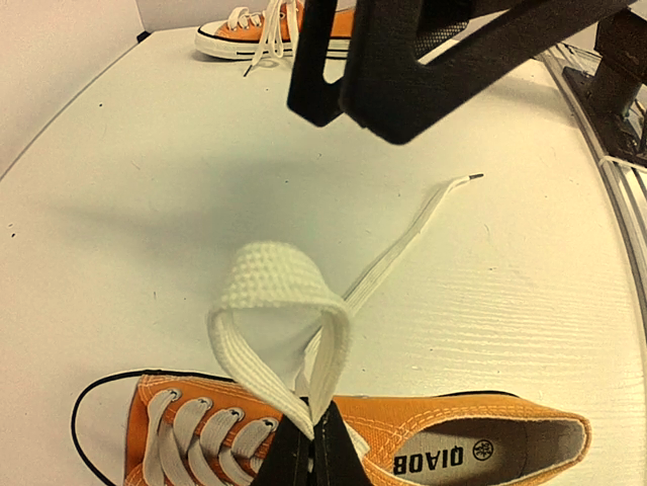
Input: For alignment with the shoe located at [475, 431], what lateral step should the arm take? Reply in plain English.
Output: Roughly 8.0 cm to the right for the shoe located at [475, 431].
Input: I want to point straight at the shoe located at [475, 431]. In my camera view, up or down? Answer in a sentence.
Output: Head down to aim at the shoe located at [475, 431].
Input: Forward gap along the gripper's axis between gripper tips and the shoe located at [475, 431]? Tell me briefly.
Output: Roughly 2.4 cm ahead of the tips.
